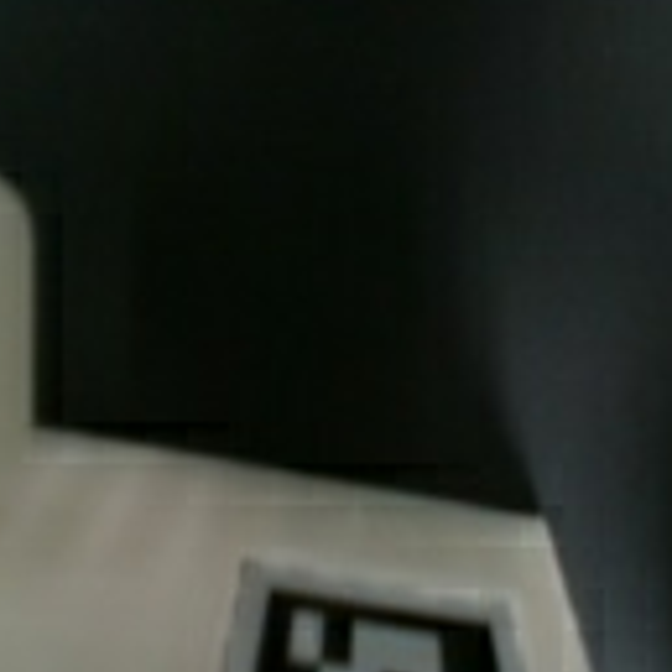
Input: how far away is point column 586, row 393 from the camera in this shot
In cm, please. Tell me briefly.
Output: 8.6 centimeters.
Input: how far away is point column 18, row 226 from the camera in this shot
In cm, please. Tell me briefly.
Output: 6.7 centimeters.
Input: how far away is point column 591, row 237 from the camera in this shot
In cm, please. Tell me briefly.
Output: 8.3 centimeters.
Input: how far away is point column 549, row 268 from the camera in this shot
In cm, please. Tell me briefly.
Output: 8.4 centimeters.
